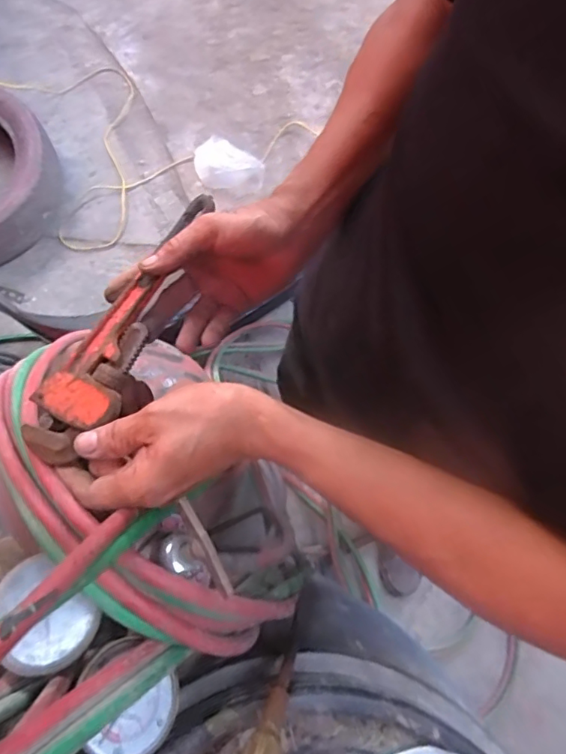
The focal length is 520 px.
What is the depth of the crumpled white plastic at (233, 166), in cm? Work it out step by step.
Edges: (193, 165), (265, 165)
Real size ≈ 21.3 cm
Size in the image = 265 − 193 = 72 px
Distance = focal length × real size ÷ size in the image = 520 × 21.3 ÷ 72 = 153.8 cm
